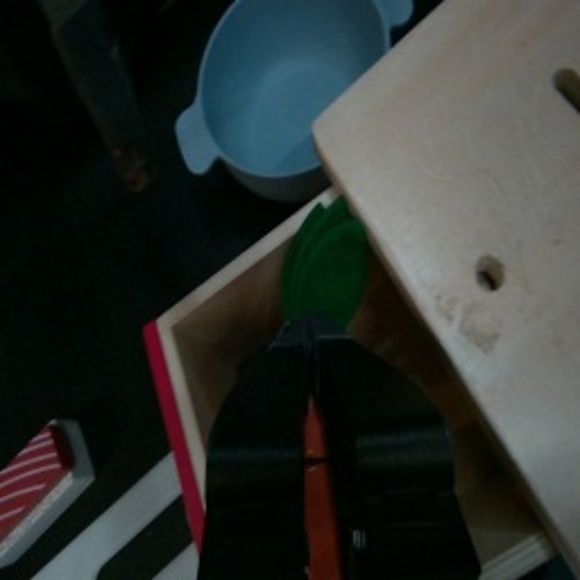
Seen from the camera, of point [286, 377] and point [227, 75] the further one is point [227, 75].
Seen from the camera, of point [363, 164] and point [121, 397] the further one is point [121, 397].
Seen from the camera, of the blue bowl at [273, 91] and point [544, 39] the further one is the blue bowl at [273, 91].
Seen from the camera, of point [402, 218] and point [114, 282] the further one is point [114, 282].
Measured in 3D, the distance from point [227, 75] to point [114, 282] is 14 cm.
